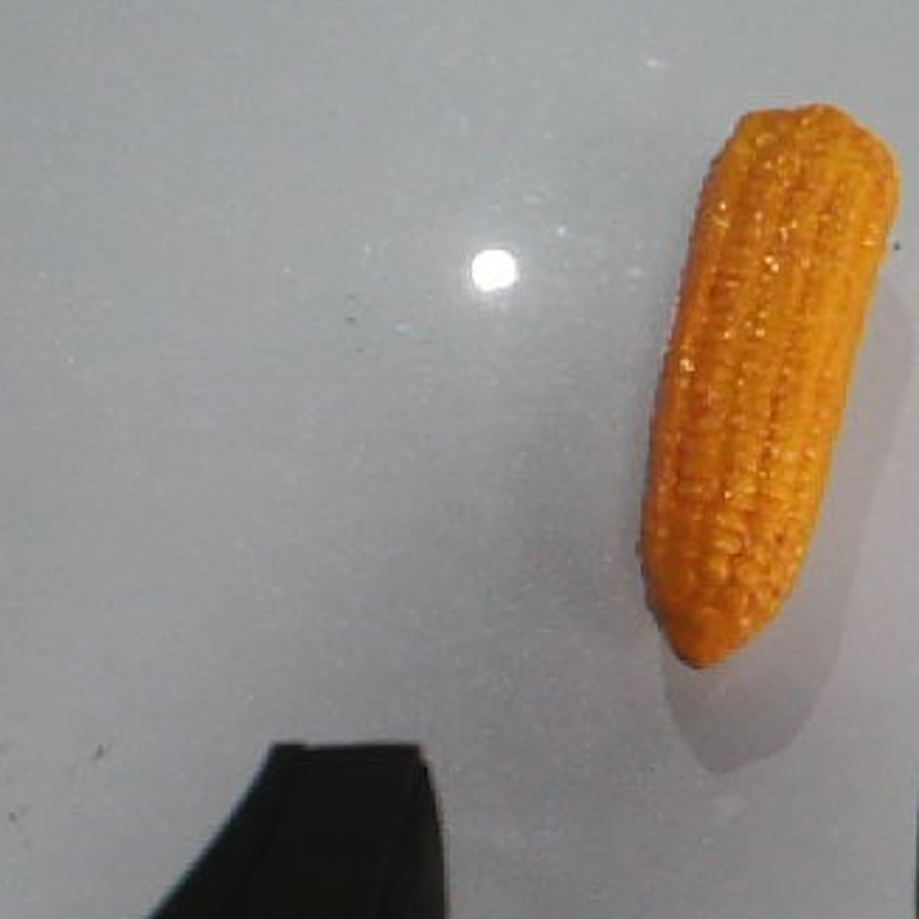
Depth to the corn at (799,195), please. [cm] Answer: 31.4 centimeters
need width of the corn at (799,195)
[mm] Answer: 40 millimeters
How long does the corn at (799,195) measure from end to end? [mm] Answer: 133 millimeters
